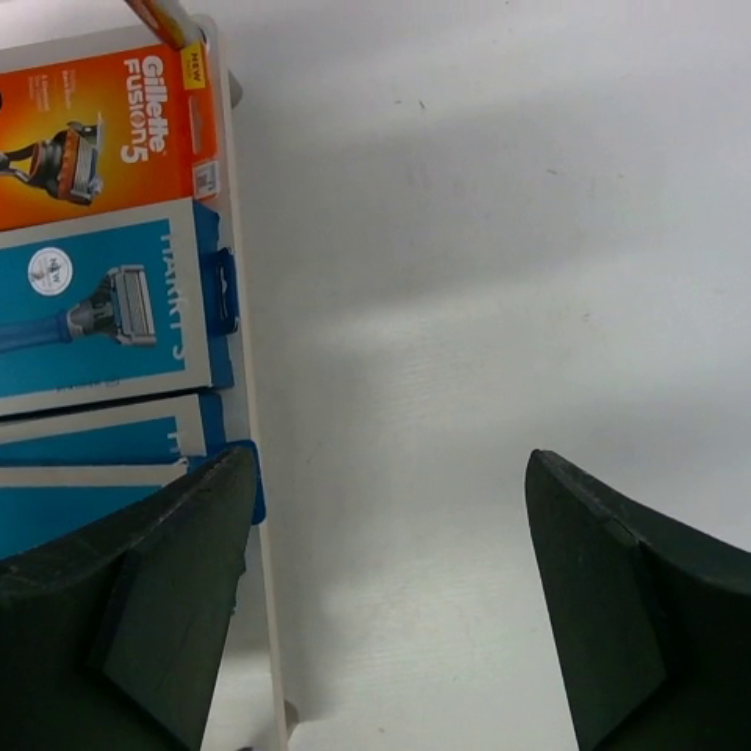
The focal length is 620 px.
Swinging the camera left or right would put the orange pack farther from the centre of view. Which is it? right
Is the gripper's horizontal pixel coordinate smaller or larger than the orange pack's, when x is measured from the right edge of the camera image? smaller
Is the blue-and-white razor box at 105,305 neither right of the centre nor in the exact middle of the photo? yes
